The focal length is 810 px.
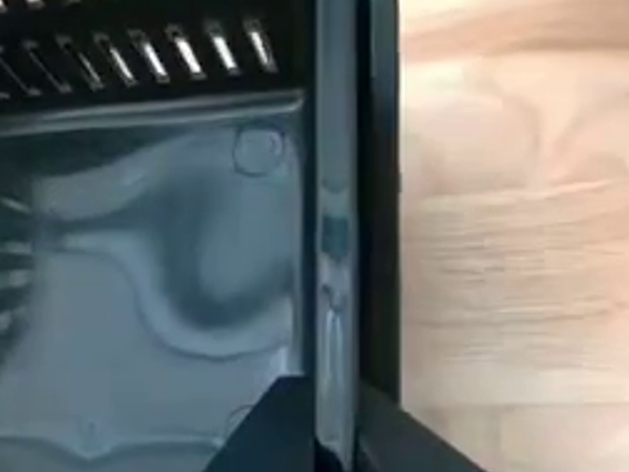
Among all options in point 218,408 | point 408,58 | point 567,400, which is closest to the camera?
point 218,408

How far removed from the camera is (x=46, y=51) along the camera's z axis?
0.467 feet

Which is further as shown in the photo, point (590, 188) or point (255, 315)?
point (590, 188)

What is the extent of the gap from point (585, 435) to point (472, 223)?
0.157 ft

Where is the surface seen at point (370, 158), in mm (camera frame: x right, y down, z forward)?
(8, -11, 117)

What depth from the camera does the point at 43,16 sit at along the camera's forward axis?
13.5 cm

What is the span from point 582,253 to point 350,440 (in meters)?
0.10

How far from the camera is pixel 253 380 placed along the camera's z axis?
0.14 meters

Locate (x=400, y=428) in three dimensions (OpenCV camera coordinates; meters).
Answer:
(0.009, 0.020, 0.086)

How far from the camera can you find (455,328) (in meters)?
0.17

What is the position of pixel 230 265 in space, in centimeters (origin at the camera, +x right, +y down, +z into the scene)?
(-1.5, 0.5, 14.4)

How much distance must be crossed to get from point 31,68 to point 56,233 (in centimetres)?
3.1

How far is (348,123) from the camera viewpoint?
95mm

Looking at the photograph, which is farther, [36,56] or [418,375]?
[418,375]

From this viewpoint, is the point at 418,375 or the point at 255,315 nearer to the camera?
the point at 255,315

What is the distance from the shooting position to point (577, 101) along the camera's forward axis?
180 mm

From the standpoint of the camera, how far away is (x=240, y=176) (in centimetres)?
14.8

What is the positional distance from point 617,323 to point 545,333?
0.01 meters

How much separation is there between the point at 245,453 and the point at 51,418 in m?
0.08

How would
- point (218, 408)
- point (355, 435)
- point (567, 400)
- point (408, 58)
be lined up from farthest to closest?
point (408, 58)
point (567, 400)
point (218, 408)
point (355, 435)

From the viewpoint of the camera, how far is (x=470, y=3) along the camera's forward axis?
194mm

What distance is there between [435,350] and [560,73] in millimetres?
66

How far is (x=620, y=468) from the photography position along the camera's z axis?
6.09 inches
